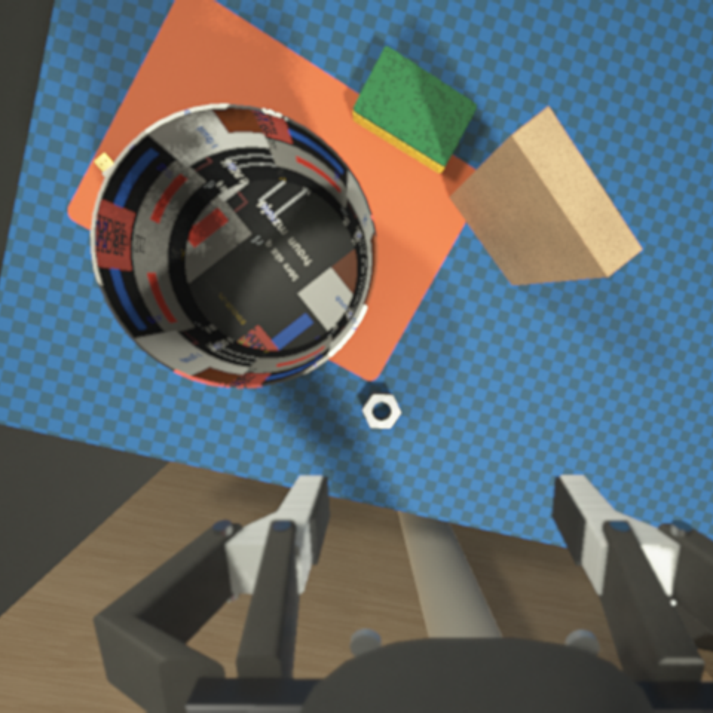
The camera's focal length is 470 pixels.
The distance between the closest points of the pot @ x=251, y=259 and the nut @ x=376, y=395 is 70 mm.
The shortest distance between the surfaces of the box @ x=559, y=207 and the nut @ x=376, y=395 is 163 mm.
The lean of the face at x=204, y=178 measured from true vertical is 6°.
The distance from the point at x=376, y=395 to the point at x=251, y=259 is 175 mm.
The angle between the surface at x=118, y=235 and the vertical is 1°.
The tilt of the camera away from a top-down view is 7°.
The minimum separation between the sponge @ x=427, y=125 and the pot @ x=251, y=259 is 70 mm.
